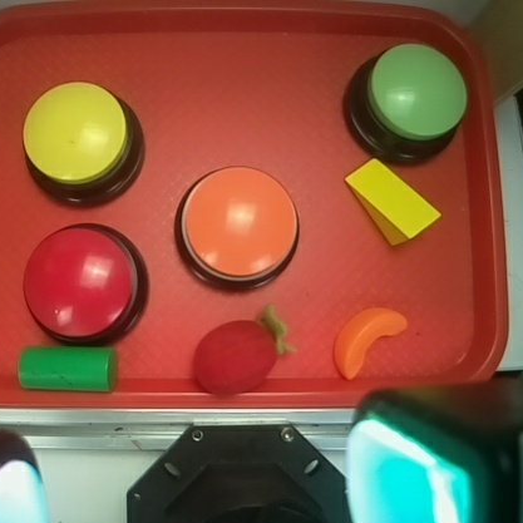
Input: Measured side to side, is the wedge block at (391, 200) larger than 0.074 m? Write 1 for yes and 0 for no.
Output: 0
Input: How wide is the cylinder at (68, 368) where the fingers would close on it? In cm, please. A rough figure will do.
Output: 3 cm, roughly.
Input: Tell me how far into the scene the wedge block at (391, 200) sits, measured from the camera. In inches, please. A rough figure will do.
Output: About 11 in.
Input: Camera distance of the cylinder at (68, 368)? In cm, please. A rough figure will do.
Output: 26 cm, roughly.
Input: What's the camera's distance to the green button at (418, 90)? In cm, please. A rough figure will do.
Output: It's 27 cm away.
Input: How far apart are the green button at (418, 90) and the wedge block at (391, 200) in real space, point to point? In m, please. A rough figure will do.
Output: I'd say 0.08 m.
